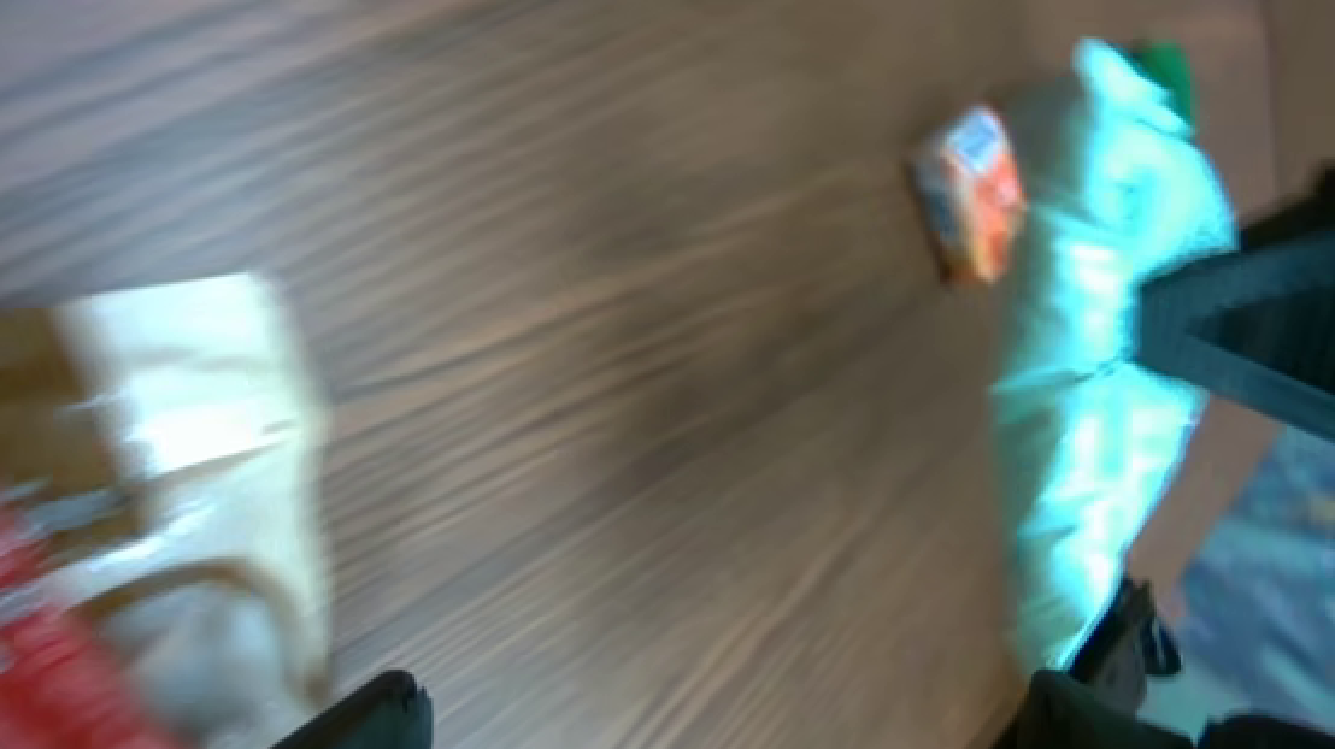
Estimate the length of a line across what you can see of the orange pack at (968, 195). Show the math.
Real size ≈ 8.3 cm
Edges: (952, 123), (988, 283)
Size in the image = sqrt((988 - 952)^2 + (283 - 123)^2) = 164 px
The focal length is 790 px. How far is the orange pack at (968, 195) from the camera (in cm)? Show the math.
Depth = focal length * real size / size in the image = 790 * 8.3 / 164 = 40.0 cm
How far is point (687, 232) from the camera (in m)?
0.313
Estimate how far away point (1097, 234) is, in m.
0.163
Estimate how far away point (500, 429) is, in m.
0.269
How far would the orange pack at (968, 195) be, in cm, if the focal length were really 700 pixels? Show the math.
Depth = focal length * real size / size in the image = 700 * 8.3 / 164 = 35.4 cm
